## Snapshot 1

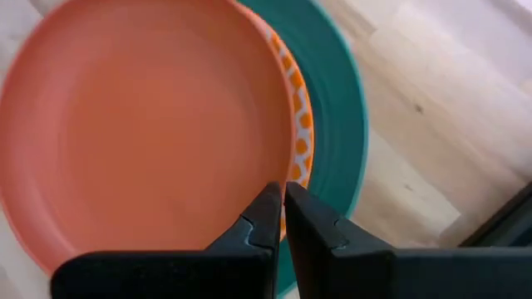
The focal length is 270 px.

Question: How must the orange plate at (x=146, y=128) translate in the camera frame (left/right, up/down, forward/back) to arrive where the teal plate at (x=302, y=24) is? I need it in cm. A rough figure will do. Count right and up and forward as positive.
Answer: [+10, +7, +0]

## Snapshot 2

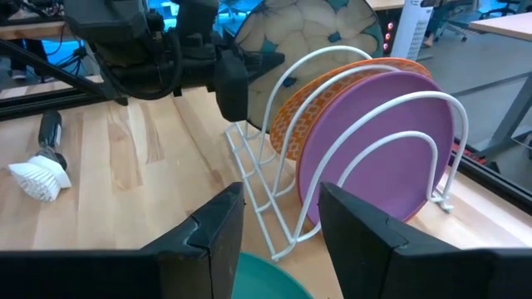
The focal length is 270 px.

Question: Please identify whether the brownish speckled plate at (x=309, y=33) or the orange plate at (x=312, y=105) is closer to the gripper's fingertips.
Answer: orange plate

